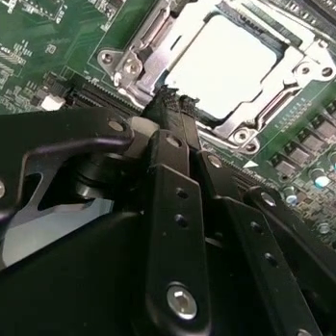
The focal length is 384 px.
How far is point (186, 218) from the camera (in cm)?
8.4
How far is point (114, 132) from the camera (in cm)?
10.8
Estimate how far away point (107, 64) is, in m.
0.190
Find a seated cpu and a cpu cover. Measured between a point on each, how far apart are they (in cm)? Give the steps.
Seated cpu: pixel (227, 65), depth ≈ 18.1 cm
Cpu cover: pixel (172, 42), depth ≈ 17.7 cm
Difference in the image plane ≈ 2.8 cm
Depth difference = 18.1 - 17.7 = 0.4 cm
Distance = √(difference in the image plane² + depth difference²) = √(2.8² + 0.4²) = 2.8 cm
